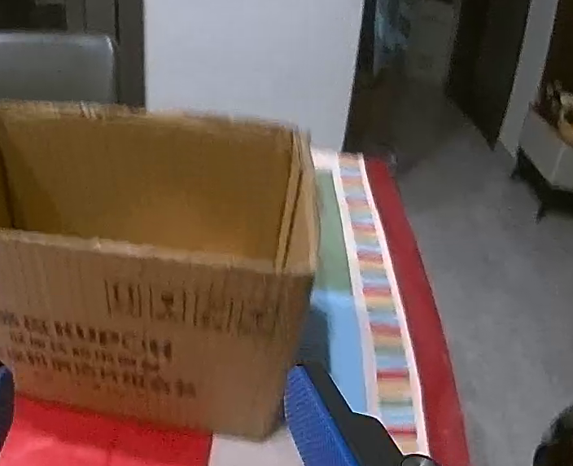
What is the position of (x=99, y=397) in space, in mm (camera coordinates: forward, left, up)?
(284, 112, -103)

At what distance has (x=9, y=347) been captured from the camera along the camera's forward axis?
25.9 cm

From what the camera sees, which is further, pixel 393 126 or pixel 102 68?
pixel 393 126

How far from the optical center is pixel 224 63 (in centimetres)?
135.2

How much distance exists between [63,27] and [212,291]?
3.48 metres

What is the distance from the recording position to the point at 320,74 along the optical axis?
1.39 m

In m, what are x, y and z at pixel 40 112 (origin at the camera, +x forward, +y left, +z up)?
(0.321, 0.173, 0.088)

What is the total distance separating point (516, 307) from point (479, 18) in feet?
6.91

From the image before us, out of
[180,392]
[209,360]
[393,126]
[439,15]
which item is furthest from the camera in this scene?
[439,15]

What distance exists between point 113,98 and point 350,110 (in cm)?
91.6

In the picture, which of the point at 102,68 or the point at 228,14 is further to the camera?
the point at 228,14

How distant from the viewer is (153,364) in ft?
0.84

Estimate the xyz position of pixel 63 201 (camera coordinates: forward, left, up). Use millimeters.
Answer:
(366, 174, 25)

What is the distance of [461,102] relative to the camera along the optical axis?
321.0cm

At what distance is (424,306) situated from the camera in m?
0.44

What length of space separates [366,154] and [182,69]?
0.76m

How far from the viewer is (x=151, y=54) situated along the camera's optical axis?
52.32 inches

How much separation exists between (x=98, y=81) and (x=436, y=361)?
57.4 centimetres

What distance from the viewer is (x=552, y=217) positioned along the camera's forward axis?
218.3 centimetres

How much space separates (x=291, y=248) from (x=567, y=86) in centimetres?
242.6

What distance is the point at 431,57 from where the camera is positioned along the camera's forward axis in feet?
11.08

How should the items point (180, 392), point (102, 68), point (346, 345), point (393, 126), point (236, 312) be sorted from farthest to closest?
point (393, 126) > point (102, 68) > point (346, 345) > point (180, 392) > point (236, 312)

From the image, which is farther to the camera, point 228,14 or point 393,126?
point 393,126
